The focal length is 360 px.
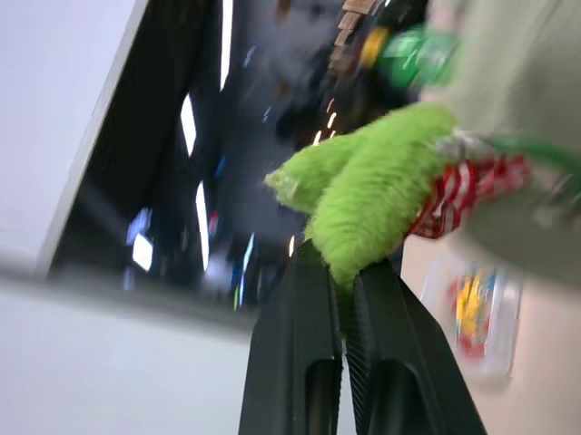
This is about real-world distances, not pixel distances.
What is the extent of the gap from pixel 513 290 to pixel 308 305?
0.314 m

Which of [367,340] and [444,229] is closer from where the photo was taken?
[367,340]

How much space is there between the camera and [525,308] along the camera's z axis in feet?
0.950

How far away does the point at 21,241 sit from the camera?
824 millimetres

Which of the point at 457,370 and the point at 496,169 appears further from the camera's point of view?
the point at 496,169

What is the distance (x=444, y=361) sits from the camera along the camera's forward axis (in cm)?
6.3

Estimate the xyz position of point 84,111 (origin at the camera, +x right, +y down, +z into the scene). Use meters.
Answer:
(-0.506, -0.263, 0.862)

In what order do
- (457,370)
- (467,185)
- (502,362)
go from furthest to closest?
(502,362), (467,185), (457,370)

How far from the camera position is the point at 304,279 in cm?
7.1

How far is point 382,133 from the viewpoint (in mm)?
86

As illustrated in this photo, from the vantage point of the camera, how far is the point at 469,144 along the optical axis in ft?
0.272

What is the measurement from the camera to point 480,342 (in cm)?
32.2

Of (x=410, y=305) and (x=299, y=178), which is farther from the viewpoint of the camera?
(x=299, y=178)

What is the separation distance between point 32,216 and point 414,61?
0.883 metres

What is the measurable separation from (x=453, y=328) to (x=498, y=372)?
2.82 inches

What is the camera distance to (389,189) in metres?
0.077

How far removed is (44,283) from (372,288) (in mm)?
978

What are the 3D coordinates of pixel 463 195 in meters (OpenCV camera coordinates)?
(0.042, -0.005, 0.086)

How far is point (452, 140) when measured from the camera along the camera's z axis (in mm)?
82

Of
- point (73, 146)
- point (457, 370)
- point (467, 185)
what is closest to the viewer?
point (457, 370)

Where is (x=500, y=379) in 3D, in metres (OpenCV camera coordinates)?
(0.174, 0.135, 0.292)

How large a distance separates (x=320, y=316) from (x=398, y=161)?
38 millimetres
